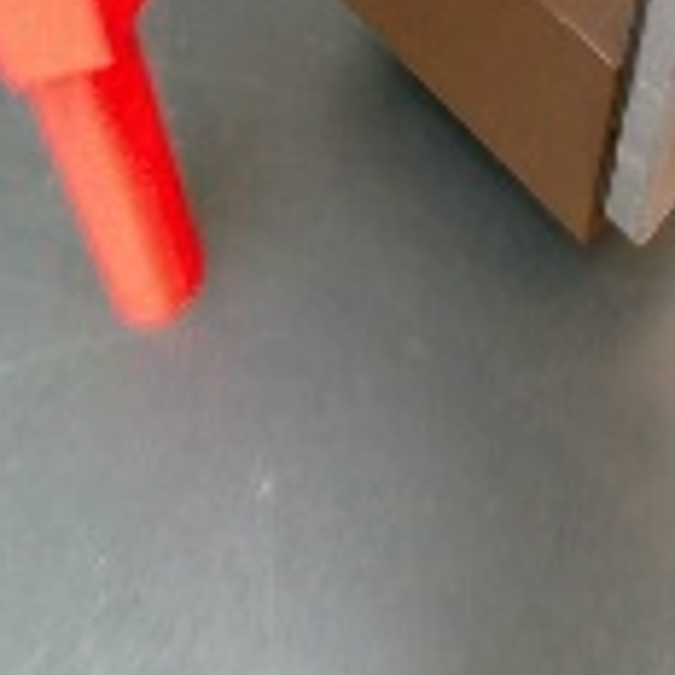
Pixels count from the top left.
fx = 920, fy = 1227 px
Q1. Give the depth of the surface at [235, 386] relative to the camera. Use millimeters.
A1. 144 millimeters

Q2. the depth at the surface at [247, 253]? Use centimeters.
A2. 15.4 centimeters

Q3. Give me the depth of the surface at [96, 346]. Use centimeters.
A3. 15.0 centimeters

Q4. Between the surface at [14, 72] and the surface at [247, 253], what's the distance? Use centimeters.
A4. 5.0 centimeters

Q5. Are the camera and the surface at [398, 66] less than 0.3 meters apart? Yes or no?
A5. yes

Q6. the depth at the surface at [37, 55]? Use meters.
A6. 0.109 meters

